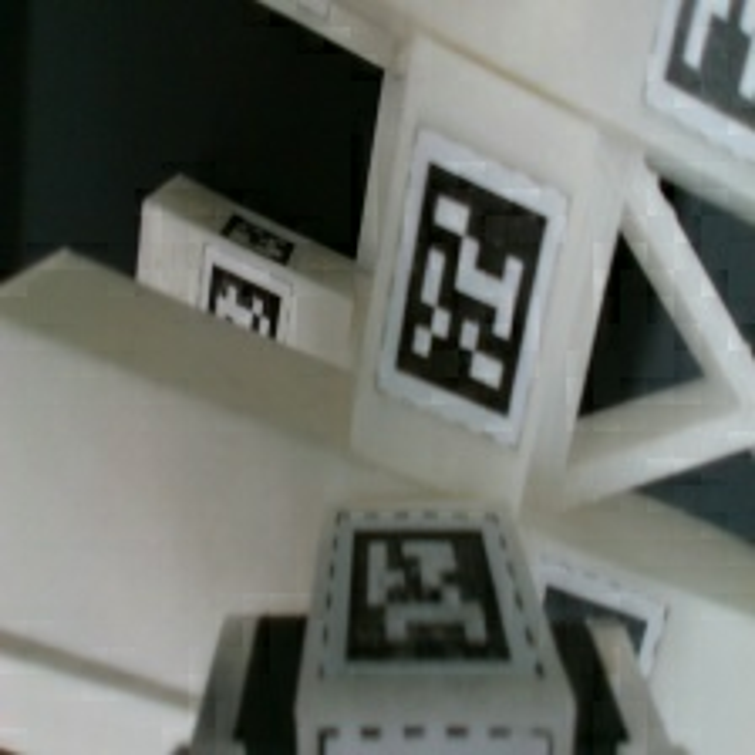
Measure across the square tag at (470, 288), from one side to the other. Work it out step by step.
True span: about 2.5 cm
Edges: (396, 273), (544, 304)
Apparent span = sqrt((544 - 396)^2 + (304 - 273)^2) = 151 px
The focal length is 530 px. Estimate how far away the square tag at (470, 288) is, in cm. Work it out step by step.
Depth = focal length * true span / apparent span = 530 * 2.5 / 151 = 8.8 cm
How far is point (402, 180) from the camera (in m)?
0.085
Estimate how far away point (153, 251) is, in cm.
15.2
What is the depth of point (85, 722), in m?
0.095
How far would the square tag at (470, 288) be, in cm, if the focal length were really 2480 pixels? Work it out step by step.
Depth = focal length * true span / apparent span = 2480 * 2.5 / 151 = 41.1 cm
